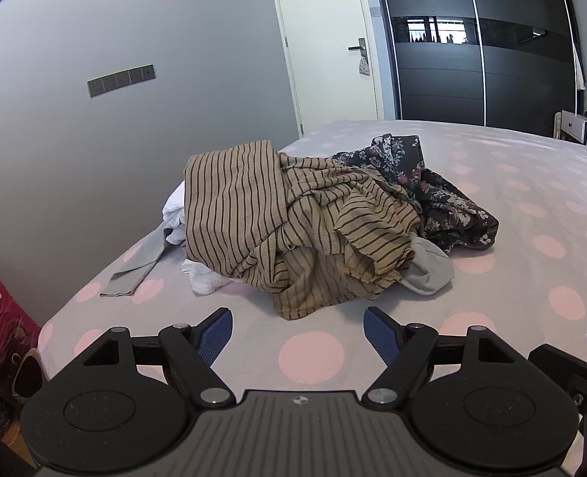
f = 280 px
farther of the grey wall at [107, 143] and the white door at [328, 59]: white door
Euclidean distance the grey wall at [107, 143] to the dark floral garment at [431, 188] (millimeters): 1486
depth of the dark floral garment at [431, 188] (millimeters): 364
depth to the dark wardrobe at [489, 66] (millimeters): 1598
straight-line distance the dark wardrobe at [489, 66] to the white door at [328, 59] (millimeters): 1389
